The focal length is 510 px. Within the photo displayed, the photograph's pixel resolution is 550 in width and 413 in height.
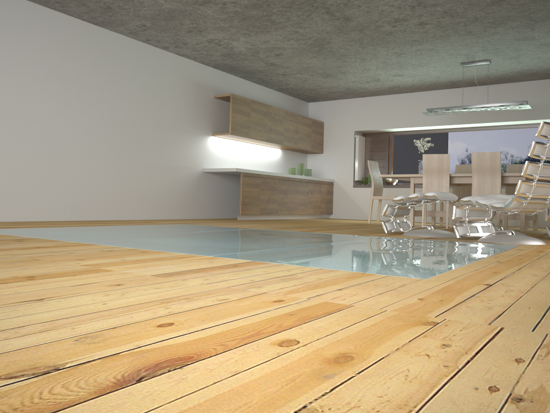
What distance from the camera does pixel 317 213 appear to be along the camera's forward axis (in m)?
9.91

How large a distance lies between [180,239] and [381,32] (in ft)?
13.4

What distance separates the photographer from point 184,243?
3.32 metres

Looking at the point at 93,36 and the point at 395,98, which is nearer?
the point at 93,36

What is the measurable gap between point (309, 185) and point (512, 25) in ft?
15.2

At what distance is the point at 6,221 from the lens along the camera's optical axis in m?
5.48

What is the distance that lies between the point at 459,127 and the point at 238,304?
29.3 ft

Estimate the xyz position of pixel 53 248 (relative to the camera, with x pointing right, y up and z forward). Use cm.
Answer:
(-120, -23, 276)

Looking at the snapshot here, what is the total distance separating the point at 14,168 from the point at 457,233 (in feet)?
15.2

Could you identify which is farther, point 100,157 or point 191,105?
point 191,105

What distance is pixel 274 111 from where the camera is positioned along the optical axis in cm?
901

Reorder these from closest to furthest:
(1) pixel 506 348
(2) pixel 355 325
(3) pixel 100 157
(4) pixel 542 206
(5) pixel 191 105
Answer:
(1) pixel 506 348
(2) pixel 355 325
(4) pixel 542 206
(3) pixel 100 157
(5) pixel 191 105

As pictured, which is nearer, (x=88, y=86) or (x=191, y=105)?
(x=88, y=86)

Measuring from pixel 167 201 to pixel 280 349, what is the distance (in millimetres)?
6658

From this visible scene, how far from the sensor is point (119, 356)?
90 cm

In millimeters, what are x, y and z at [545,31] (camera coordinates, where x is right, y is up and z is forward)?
(3266, 2118, 6038)

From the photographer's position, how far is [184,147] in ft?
25.2

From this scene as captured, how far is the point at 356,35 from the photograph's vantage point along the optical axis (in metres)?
6.39

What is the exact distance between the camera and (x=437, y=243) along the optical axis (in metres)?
3.91

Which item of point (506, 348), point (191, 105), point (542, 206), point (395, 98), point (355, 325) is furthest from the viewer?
point (395, 98)

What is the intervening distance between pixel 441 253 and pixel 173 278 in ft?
6.26

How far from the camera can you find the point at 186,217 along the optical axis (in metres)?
7.78

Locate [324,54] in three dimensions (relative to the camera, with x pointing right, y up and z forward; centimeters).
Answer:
(72, 220, 727)
